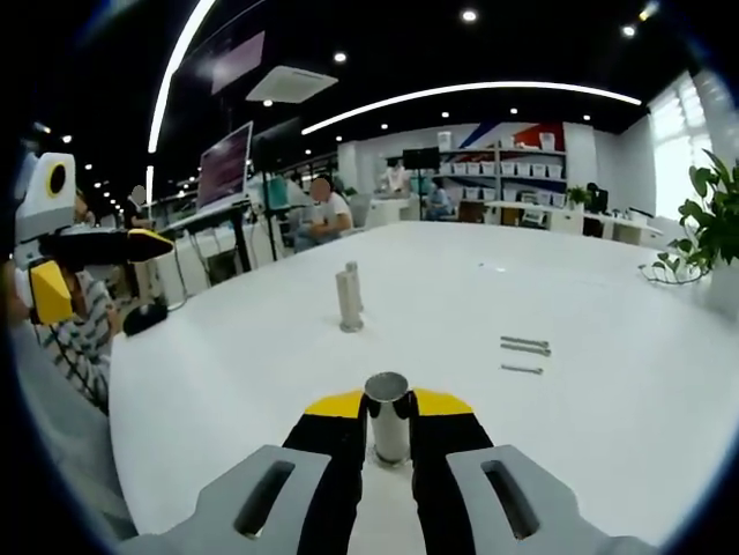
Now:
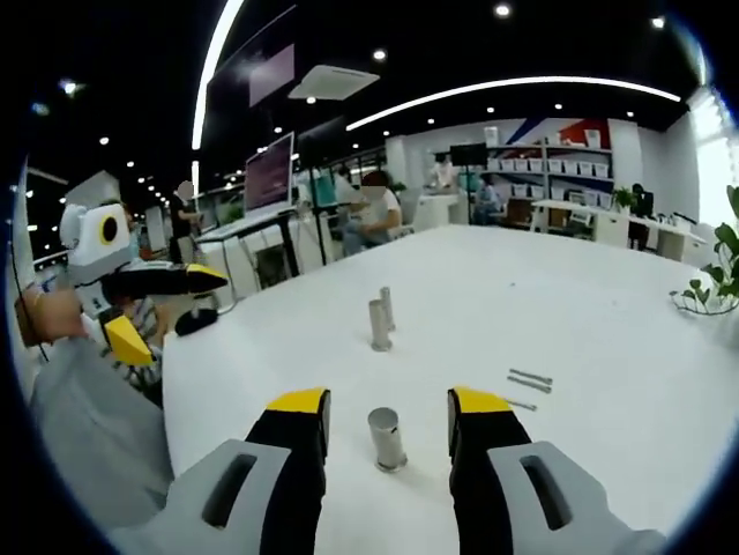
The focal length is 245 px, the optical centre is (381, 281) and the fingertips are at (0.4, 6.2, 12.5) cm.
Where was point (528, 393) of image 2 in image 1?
[526, 357]
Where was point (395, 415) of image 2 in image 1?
[404, 382]
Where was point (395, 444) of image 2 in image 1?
[399, 433]
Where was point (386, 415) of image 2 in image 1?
[391, 383]
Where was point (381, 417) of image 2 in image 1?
[384, 386]
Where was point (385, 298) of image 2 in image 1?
[352, 273]
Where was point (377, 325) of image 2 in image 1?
[346, 303]
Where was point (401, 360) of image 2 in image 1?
[374, 339]
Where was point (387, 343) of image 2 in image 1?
[357, 323]
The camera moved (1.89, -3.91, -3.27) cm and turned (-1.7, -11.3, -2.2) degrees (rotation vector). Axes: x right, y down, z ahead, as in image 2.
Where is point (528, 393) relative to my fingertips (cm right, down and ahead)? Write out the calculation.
In image 1: (526, 357)
Lens distortion: too large to triangulate
Estimated depth ≈ 19.6 cm
Right of the camera ≈ 14.7 cm
Down from the camera ≈ 11.2 cm
Offset = (right, down, depth) - fingertips = (14.7, 11.2, 19.6) - (0.4, 6.2, 12.5) = (14.3, 5.0, 7.1) cm
If I closed now, would that point be between the fingertips? no
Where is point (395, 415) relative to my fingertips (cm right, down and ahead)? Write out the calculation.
In image 1: (404, 382)
Lens distortion: large, but it mostly cancels out here
Corrected for the turn = (404, 382) rotated by (1.7, 11.3, 2.2) degrees = (450, 379)
Shift in x = 450 - 395 = 55 px
Pixels from centre = 450 - 381 = 69 px
Depth = (focal length × move right - pixels from centre × move ahead) / shift = (245 × 1.89 - 69 × (-3.27)) / 55 = (463.05 - (-225.63)) / 55 = 688.68 / 55 = 12.5 cm
Right of the camera ≈ 0.8 cm
Down from the camera ≈ 7.6 cm
Offset = (right, down, depth) - fingertips = (0.8, 7.6, 12.5) - (0.4, 6.2, 12.5) = (0.4, 1.4, 0.0) cm
If I closed now, would that point be between the fingertips? maybe
